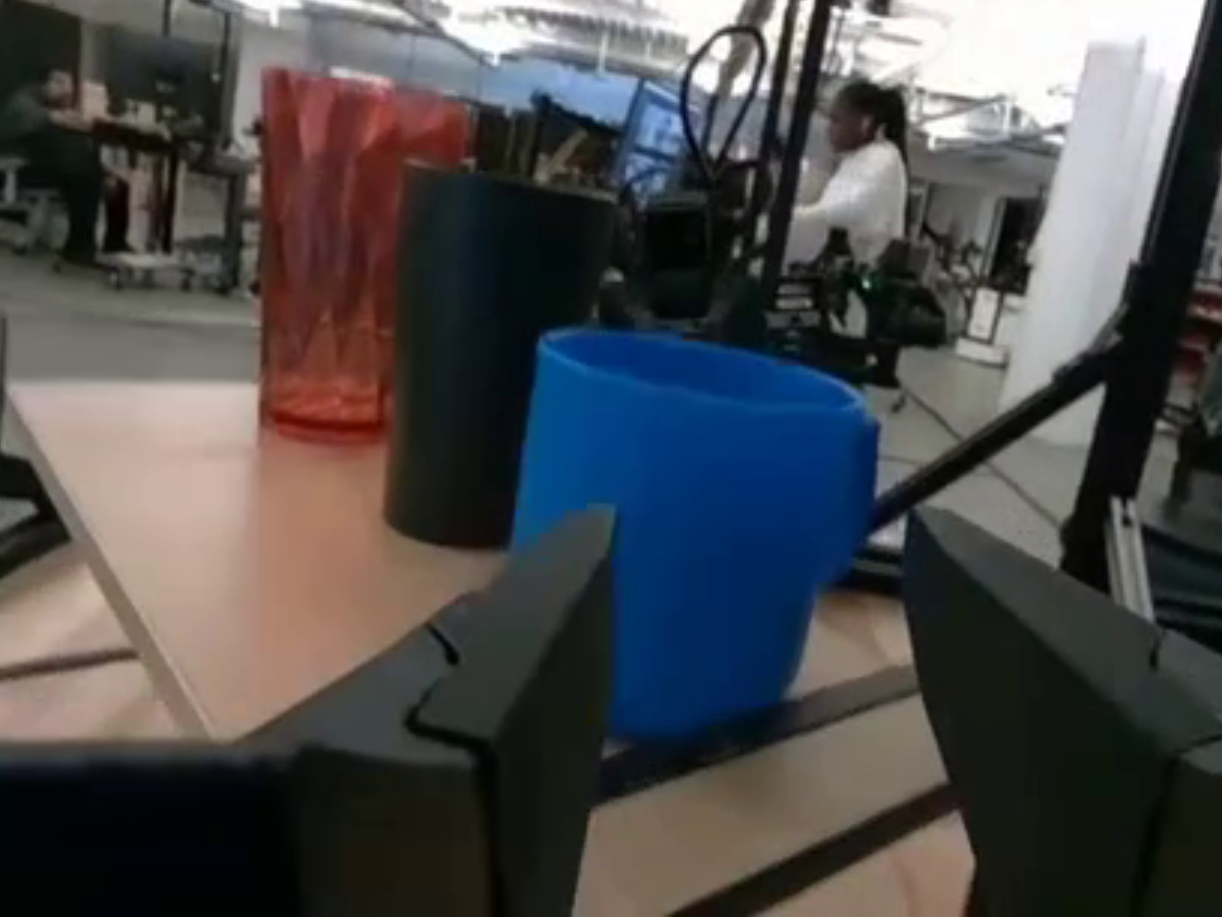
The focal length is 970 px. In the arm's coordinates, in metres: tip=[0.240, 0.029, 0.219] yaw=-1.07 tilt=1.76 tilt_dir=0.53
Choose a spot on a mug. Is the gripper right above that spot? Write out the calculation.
Mug: pixel (690, 528)
Where the gripper would land: below the image
Offset right in the image ≈ -0.005 m
Offset up in the image ≈ 0.099 m
Image right, in the arm's axes = (cos(yaw), sin(yaw)) = (cos(-1.07), sin(-1.07)) = (0.480, -0.877)
Image up, in the arm's axes = (-sin(yaw), cos(yaw)) = (0.877, 0.480)
Move = offset right * image right + offset up * image up = -0.005 * (0.480, -0.877) + 0.099 * (0.877, 0.480) = (0.084, 0.052) m
Goal = tip + move = (0.240, 0.029) + (0.084, 0.052) = (0.324, 0.081) m
Distance to move = sqrt(0.084^2 + 0.052^2) = 0.099 m
Lined up (within 0.02 m)? 0.099 >= 0.02, so no
